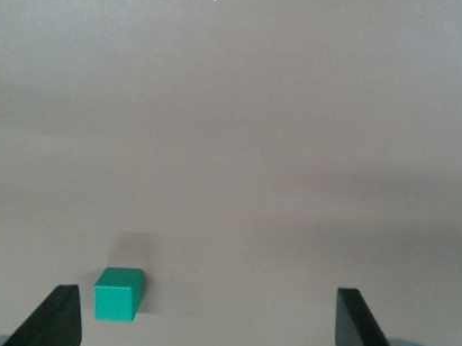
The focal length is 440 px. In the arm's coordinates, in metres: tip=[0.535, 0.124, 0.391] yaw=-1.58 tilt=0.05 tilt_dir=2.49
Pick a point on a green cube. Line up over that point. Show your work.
Green cube: pixel (117, 294)
Spot straight below the gripper: (239, 139)
Gap right in the image ≈ -0.155 m
Gap up in the image ≈ -0.190 m
Image right, in the arm's axes = (cos(yaw), sin(yaw)) = (cos(-1.58), sin(-1.58)) = (-0.009, -1.000)
Image up, in the arm's axes = (-sin(yaw), cos(yaw)) = (1.000, -0.009)
Move = gap right · image right + gap up · image up = -0.155 · (-0.009, -1.000) + (-0.190) · (1.000, -0.009) = (-0.189, 0.157) m
Target = tip + move = (0.535, 0.124) + (-0.189, 0.157) = (0.346, 0.281) m
Length of the move = √((-0.189)² + 0.157²) = 0.246 m
Lined up before moving (within 0.02 m)? 0.246 ≥ 0.02, so no
